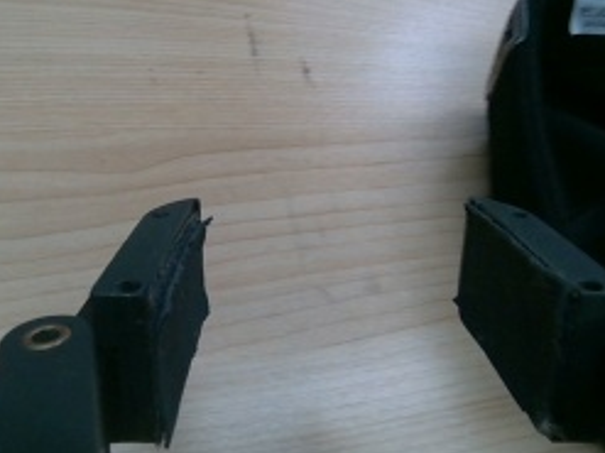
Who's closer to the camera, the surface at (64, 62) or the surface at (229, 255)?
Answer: surface at (229, 255)
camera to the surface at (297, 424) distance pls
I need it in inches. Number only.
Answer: 5.6
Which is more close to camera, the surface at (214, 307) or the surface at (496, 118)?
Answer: surface at (214, 307)
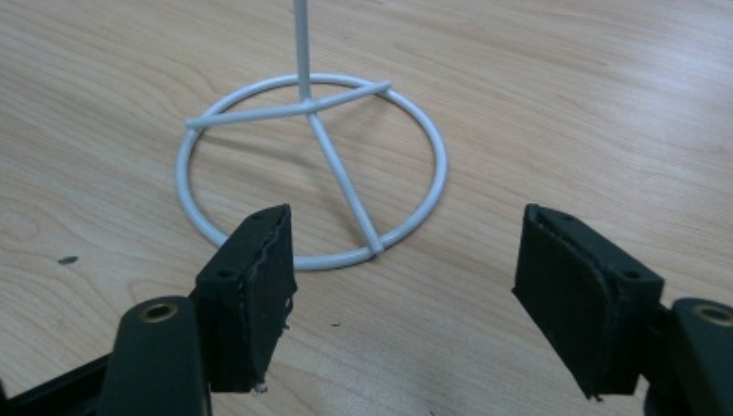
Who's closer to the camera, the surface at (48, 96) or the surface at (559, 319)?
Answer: surface at (559, 319)
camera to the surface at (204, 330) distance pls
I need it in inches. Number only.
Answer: 2.7
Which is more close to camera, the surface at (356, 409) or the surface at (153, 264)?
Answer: surface at (356, 409)
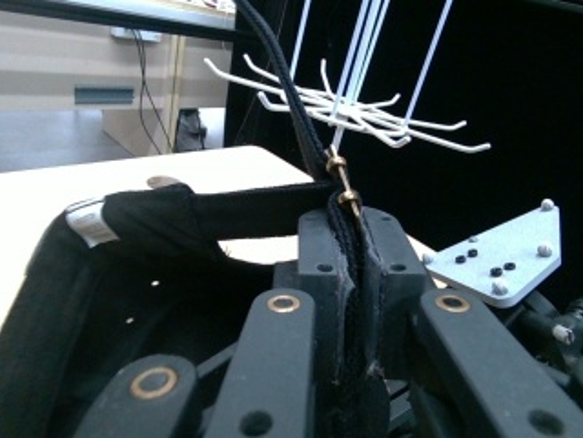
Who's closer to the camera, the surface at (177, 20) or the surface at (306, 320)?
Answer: surface at (306, 320)
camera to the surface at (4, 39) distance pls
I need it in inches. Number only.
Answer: 45.2
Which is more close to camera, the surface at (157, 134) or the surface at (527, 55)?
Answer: surface at (527, 55)
